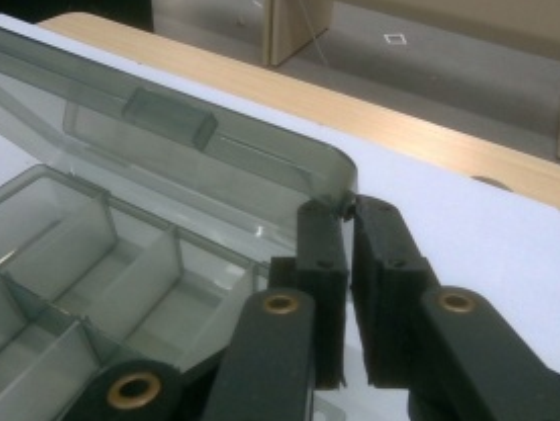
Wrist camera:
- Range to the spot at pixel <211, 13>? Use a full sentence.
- Seen from the camera, the spot at pixel <211, 13> lies at a depth of 7.2 feet.
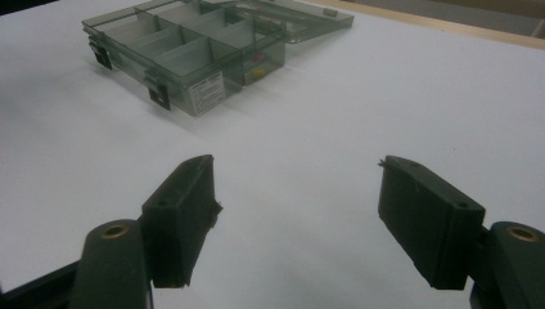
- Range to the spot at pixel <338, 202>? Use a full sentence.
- Seen from the camera, the spot at pixel <338, 202> lies at a depth of 0.6 feet.
